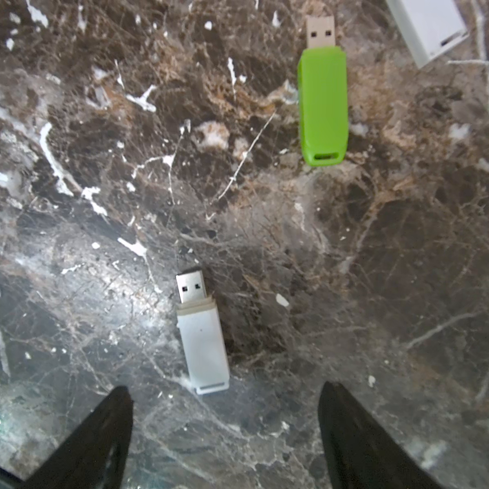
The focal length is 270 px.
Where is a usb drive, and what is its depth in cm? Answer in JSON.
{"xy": [322, 73], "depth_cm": 11.3}
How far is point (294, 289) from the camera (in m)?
0.129
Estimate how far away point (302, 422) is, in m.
0.134
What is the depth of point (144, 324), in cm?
13.2
